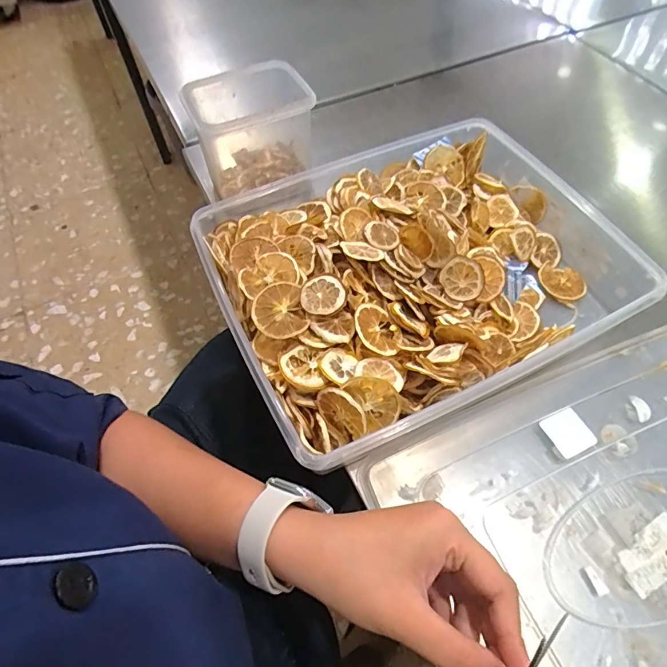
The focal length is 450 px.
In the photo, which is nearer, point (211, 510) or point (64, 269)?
point (211, 510)

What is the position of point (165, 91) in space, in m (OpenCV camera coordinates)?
(-0.259, -0.372, 0.686)

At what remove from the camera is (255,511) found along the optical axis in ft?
0.890

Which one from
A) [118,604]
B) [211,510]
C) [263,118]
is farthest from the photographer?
[263,118]

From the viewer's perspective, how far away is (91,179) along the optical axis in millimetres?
1625

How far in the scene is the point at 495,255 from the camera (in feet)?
1.351

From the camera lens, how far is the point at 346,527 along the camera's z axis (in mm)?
253

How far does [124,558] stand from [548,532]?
0.295 meters

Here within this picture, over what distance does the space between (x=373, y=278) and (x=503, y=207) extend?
0.661 feet

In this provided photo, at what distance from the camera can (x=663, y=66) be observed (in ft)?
2.546

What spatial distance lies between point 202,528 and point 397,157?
1.374ft

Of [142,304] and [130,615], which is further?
[142,304]

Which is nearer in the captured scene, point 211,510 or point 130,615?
point 130,615

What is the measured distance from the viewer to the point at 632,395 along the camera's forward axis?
39.2 cm

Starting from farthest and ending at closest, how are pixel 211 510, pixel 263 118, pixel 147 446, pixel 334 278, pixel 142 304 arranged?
pixel 142 304 → pixel 263 118 → pixel 334 278 → pixel 147 446 → pixel 211 510

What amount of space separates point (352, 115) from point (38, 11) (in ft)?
6.824

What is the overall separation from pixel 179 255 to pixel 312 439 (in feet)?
3.970

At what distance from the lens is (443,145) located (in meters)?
0.496

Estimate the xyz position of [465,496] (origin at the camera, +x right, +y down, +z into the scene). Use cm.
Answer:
(10.5, 13.0, 35.4)

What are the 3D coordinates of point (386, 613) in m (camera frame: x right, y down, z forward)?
(0.027, 0.143, 0.227)

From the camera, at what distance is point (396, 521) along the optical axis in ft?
0.815

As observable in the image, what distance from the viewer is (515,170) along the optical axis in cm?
50.5

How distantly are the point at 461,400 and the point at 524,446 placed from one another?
8.2 cm
